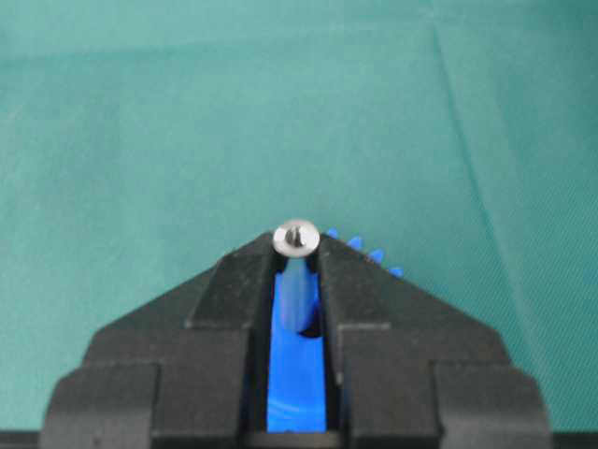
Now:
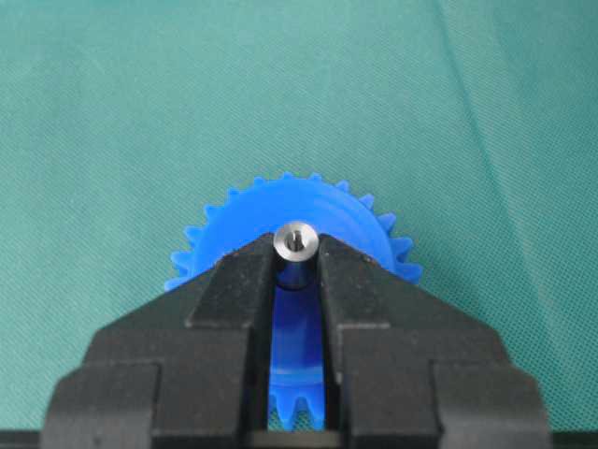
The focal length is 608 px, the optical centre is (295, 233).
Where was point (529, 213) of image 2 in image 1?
[522, 267]
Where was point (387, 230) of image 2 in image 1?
hidden
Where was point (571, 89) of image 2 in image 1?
[563, 152]
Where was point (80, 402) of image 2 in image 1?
on the gripper
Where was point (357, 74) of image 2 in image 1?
[370, 133]
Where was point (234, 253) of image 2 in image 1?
on the gripper
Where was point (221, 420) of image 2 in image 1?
on the gripper
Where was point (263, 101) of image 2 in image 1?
[285, 156]
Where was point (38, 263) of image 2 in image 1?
[81, 300]
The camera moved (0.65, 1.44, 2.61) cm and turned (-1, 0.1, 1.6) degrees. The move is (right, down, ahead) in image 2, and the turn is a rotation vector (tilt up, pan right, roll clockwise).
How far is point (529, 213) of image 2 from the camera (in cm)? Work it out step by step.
In image 1: (522, 267)
Lens distortion: small
With the camera's turn undone = (522, 267) rotated by (1, -0.1, -1.6) degrees = (521, 250)
Disparity in y = 250 − 213 = 37 px
Pixels from centre = 250 − 233 = 17 px
Depth = (focal length × move down − pixels from centre × move ahead) / disparity = (608 × 1.44 − 17 × 2.61) / 37 = (875.52 − 44.37) / 37 = 831.15 / 37 = 22.5 cm
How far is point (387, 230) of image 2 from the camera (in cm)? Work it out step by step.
In image 1: hidden, so can't triangulate
Depth by eye ≈ 18.8 cm
